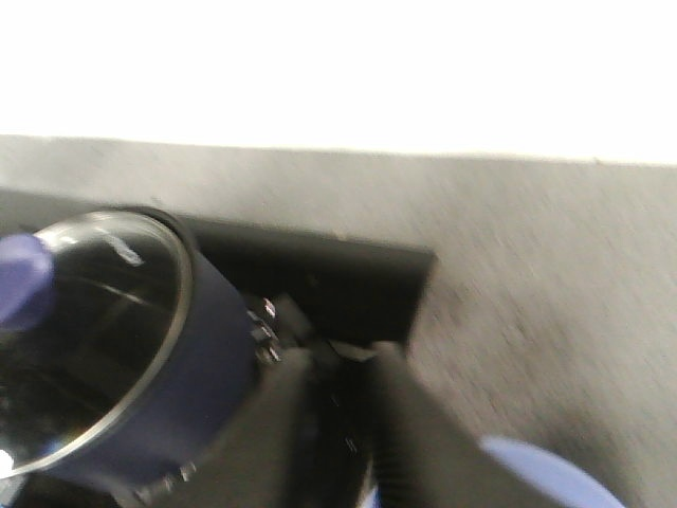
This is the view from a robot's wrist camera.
Along the camera's viewing axis, the spot at column 537, row 68 is 36.9 cm out.
The camera depth at the spot at column 239, row 398 is 32.7 cm.
Seen from the camera, the spot at column 491, row 488 lies at a depth of 6.3 cm.
Taking depth into account, the spot at column 495, row 120 and the spot at column 239, row 398 are 28.9 cm apart.
The estimated depth of the spot at column 249, row 32 from the camera is 43.7 cm.
Of the spot at column 495, row 120 and the spot at column 511, row 407, the camera is farther from the spot at column 495, row 120.
Measured point to point, the spot at column 511, row 407 and the spot at column 381, row 44 are 27.8 cm apart.
